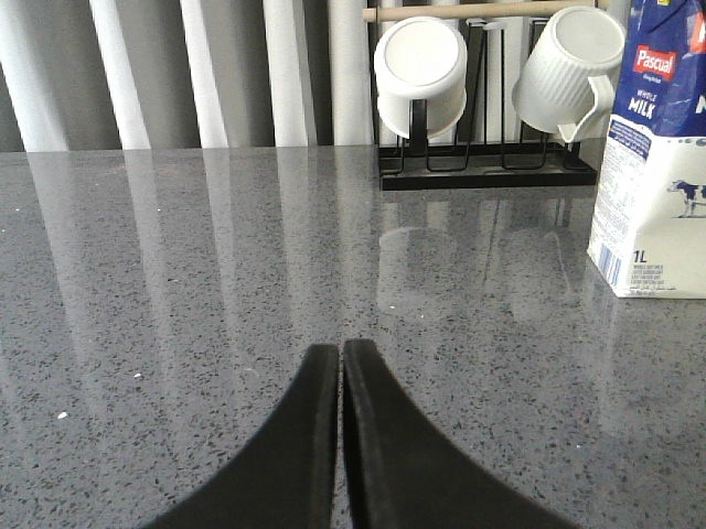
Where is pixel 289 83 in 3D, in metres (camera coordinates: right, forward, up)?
(-0.086, 0.723, 0.209)

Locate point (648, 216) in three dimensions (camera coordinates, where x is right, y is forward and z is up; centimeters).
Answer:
(17.5, 32.4, 1.4)

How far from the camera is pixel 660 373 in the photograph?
283 mm

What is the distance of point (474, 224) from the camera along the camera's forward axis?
47.6cm

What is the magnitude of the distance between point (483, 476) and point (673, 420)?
0.234 meters

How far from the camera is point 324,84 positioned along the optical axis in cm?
74.3

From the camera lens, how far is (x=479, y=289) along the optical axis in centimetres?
37.1

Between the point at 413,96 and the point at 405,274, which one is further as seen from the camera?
the point at 413,96

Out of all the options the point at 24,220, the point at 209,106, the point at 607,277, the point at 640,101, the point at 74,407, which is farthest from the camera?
the point at 209,106

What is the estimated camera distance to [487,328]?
1.074 ft

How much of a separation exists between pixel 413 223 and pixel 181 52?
469mm

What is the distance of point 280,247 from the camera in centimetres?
45.0

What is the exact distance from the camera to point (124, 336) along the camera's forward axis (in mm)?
338

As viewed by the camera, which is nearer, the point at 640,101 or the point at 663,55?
the point at 663,55

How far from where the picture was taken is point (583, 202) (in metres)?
0.512

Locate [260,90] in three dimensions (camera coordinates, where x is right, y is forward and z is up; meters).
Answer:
(-0.130, 0.760, 0.210)

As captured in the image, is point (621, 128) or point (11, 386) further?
point (621, 128)

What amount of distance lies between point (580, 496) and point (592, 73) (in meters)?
0.377

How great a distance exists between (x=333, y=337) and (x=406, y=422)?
0.816 ft

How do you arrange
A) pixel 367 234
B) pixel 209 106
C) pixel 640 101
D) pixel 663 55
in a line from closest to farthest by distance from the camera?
pixel 663 55 < pixel 640 101 < pixel 367 234 < pixel 209 106

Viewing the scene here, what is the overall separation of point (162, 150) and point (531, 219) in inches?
20.58

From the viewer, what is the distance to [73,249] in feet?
1.523

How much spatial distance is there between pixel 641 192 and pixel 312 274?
0.223 metres
